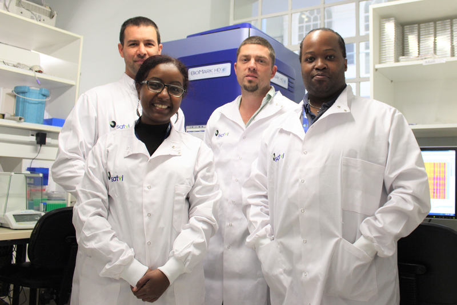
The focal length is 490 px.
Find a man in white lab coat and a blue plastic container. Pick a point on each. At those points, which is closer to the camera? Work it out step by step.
Man in white lab coat: pixel (106, 104), depth ≈ 190.2 cm
Blue plastic container: pixel (31, 103), depth ≈ 294.3 cm
Compare the depths: 190.2 < 294.3
Closer to the camera: man in white lab coat
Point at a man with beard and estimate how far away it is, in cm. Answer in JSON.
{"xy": [334, 190], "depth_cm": 147.7}
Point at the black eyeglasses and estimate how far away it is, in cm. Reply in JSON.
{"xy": [161, 86], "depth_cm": 158.8}
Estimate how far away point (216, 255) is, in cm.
183.0
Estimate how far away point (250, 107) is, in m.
2.009
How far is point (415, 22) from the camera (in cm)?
236.5
